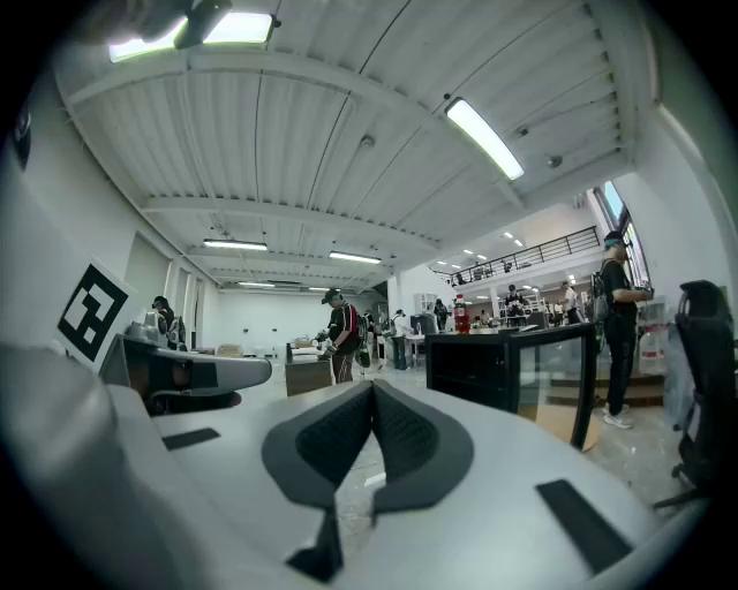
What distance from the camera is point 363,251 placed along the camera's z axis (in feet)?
13.266

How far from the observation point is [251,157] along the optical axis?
1345 millimetres

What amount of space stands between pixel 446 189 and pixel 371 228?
136.5cm

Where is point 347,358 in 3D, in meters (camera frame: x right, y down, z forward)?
(-0.311, 0.836, 2.186)

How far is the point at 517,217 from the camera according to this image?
7.192 feet

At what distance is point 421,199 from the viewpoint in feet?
7.659

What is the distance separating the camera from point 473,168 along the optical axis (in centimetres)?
167.8

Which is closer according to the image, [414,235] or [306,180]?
[306,180]

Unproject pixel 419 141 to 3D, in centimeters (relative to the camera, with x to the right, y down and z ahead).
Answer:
(48.3, -156.2, 138.9)

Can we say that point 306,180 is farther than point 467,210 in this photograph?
No

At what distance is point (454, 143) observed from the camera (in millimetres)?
1370

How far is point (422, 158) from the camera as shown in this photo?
5.275ft

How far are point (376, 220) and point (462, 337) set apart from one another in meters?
2.695

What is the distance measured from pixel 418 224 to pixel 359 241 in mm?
1242

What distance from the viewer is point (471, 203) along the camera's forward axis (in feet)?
7.683

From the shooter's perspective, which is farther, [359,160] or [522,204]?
[522,204]

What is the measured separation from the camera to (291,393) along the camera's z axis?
1497 mm

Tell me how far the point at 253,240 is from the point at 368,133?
2.950 meters

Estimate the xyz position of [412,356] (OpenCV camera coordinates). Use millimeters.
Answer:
(992, 1500, 4044)

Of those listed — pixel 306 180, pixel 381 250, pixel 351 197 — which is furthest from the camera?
pixel 381 250

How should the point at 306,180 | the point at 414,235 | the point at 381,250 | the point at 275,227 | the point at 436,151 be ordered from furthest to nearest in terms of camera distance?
1. the point at 381,250
2. the point at 414,235
3. the point at 275,227
4. the point at 306,180
5. the point at 436,151

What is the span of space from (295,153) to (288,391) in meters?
2.432

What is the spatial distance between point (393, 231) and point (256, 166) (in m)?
2.397
